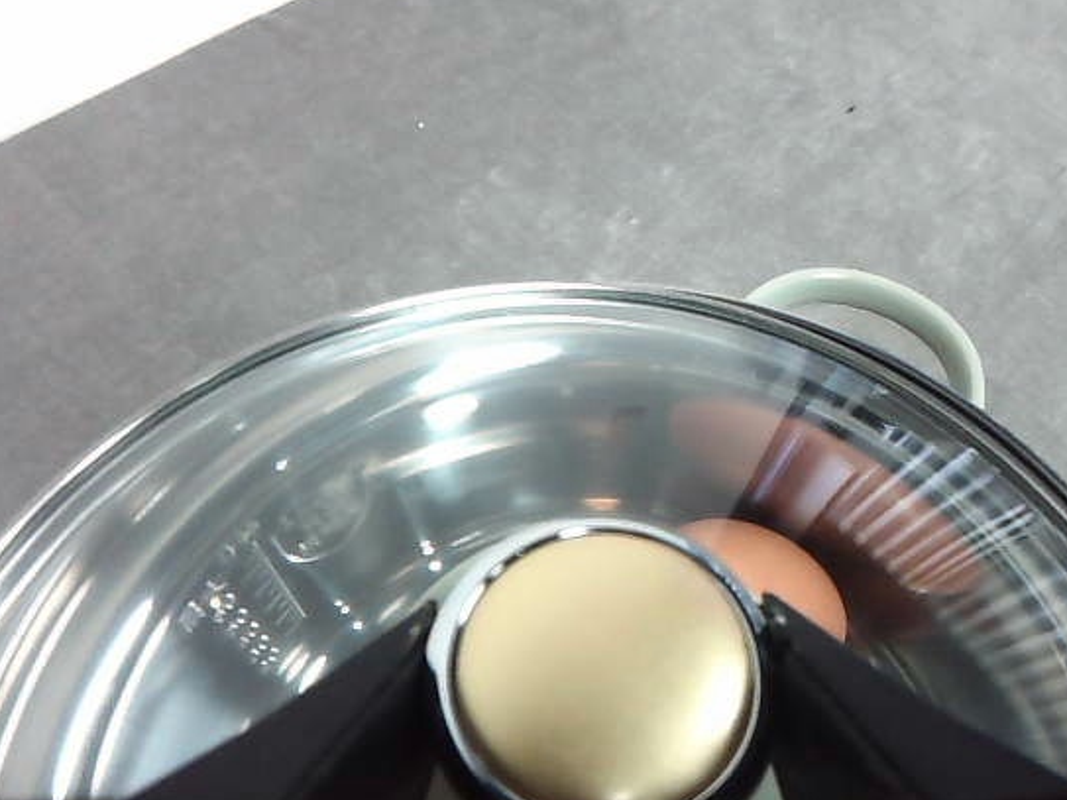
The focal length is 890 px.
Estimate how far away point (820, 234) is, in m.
0.427
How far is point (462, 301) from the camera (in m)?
0.212
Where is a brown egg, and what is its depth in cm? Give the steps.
Pixel: (790, 571)
Endpoints: (696, 523), (843, 605)
Apparent size = sqrt((843 - 696)**2 + (605 - 523)**2) = 168 px
Physical size ~ 4.4 cm
Distance = focal length * physical size / apparent size = 890 * 4.4 / 168 = 23.3 cm
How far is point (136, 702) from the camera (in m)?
0.184
